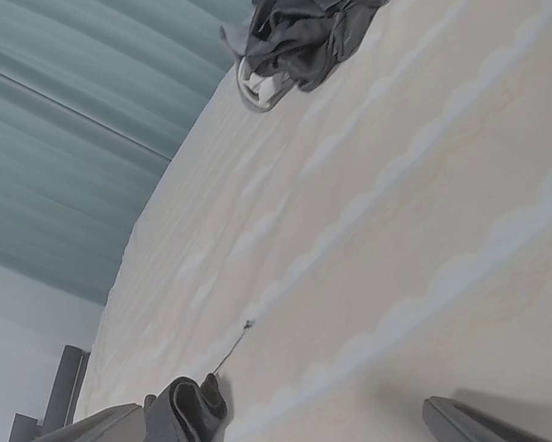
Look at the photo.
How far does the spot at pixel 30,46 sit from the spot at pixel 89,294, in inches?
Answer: approx. 77.8 in
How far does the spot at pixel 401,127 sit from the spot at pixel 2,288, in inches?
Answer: approx. 119.3 in
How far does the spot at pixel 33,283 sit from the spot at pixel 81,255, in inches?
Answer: approx. 25.7 in
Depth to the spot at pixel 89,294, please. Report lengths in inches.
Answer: approx. 95.2 in
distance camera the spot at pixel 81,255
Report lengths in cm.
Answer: approx. 213.4 cm
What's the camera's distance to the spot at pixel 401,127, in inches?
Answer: approx. 7.0 in
